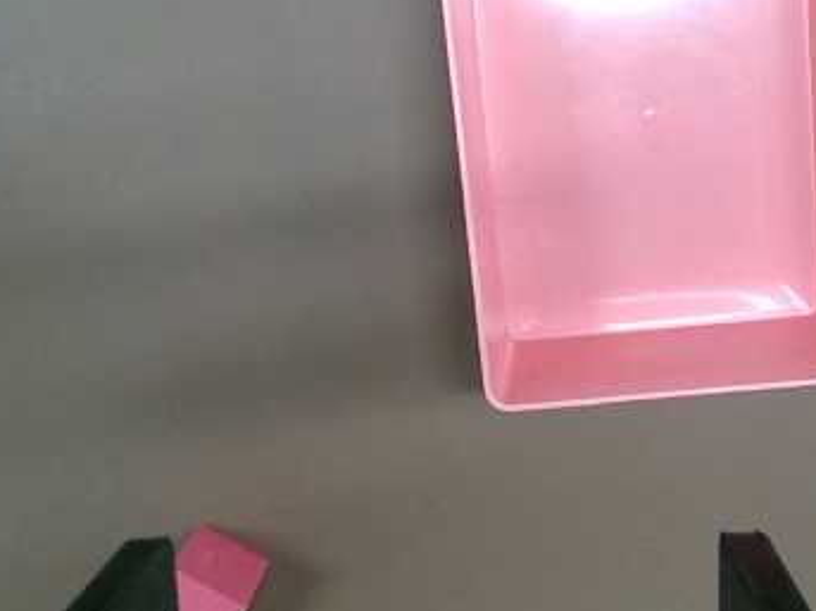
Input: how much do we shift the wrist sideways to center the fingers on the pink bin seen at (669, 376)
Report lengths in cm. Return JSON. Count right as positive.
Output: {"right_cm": 11.5}
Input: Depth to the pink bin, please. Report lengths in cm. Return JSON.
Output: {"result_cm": 57.9}
